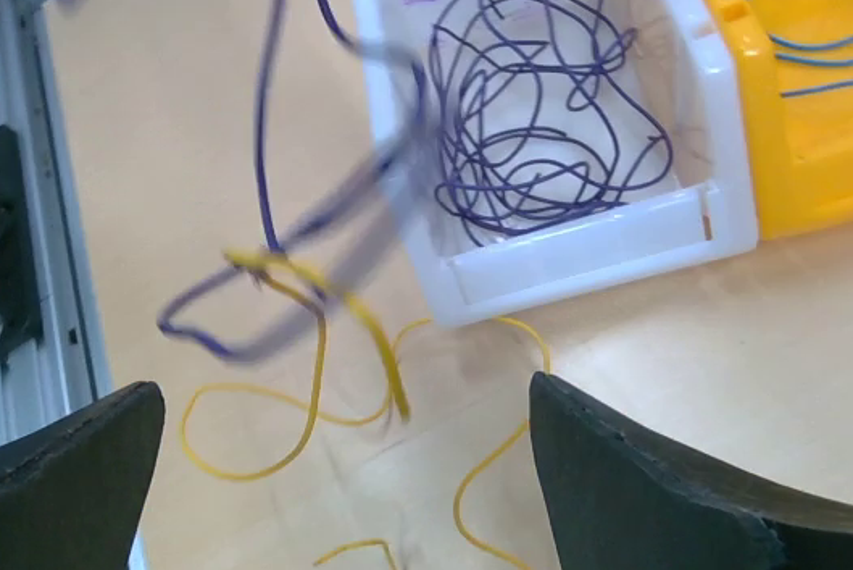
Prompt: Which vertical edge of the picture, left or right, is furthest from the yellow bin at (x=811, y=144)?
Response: left

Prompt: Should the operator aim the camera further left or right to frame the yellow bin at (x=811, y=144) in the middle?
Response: right

